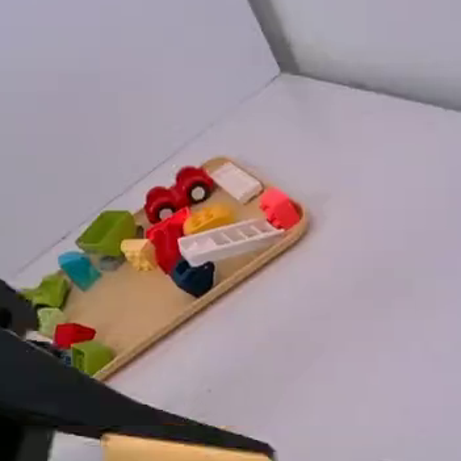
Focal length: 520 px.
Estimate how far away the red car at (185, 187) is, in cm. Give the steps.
Actual size ≈ 9.3 cm
Edges: (144, 208), (209, 176)
Apparent size = √((209 - 144)² + (208 - 176)²) = 72 px
Depth = focal length · actual size / apparent size = 520 · 9.3 / 72 = 67.2 cm
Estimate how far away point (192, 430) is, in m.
0.10
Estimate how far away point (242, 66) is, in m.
0.80
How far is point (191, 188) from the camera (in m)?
0.65
